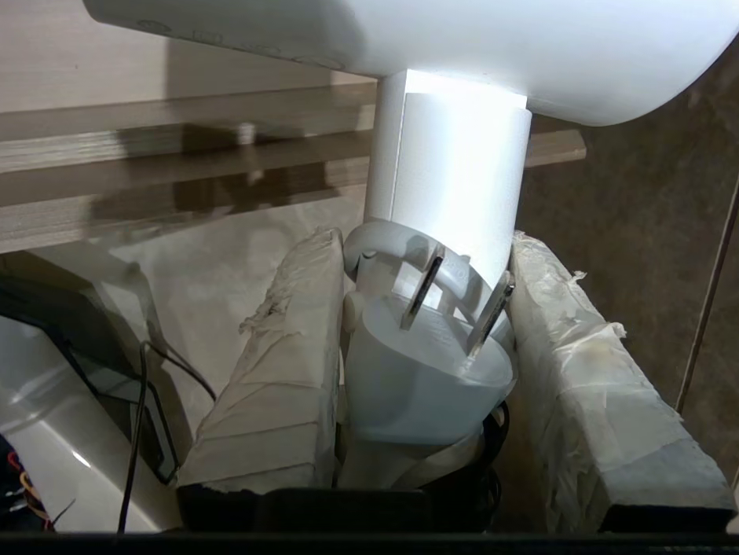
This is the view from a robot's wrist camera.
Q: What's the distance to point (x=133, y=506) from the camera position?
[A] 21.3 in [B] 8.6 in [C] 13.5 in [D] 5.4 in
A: [A]
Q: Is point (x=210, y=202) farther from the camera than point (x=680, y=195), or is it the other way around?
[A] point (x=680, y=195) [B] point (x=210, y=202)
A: [A]
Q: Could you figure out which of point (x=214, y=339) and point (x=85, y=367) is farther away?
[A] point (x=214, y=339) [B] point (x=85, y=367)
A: [A]
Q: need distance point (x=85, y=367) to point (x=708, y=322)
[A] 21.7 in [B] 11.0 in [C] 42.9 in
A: [A]
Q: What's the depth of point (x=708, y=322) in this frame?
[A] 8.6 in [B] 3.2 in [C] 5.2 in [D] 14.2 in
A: [D]
